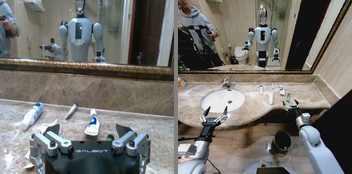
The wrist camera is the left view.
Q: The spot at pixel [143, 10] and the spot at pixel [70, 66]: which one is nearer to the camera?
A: the spot at pixel [70, 66]
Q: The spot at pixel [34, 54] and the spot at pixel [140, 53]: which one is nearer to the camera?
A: the spot at pixel [140, 53]
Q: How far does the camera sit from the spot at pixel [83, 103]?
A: roughly 24.1 in
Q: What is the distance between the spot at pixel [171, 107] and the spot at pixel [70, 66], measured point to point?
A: roughly 20.0 in
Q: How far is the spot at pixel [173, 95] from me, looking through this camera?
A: roughly 22.3 in
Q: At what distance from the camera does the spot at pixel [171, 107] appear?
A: roughly 22.6 in
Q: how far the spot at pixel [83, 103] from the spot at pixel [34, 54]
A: roughly 89.8 in
